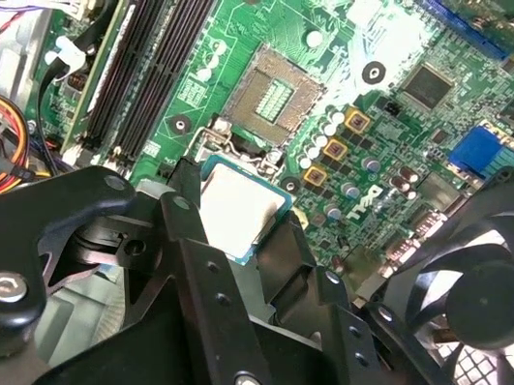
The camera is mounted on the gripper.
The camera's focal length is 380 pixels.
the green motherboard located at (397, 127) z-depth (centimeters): 21.3
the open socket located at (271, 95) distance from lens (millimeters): 205
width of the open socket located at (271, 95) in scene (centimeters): 4.0
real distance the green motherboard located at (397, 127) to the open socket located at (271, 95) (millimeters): 74
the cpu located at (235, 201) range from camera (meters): 0.147
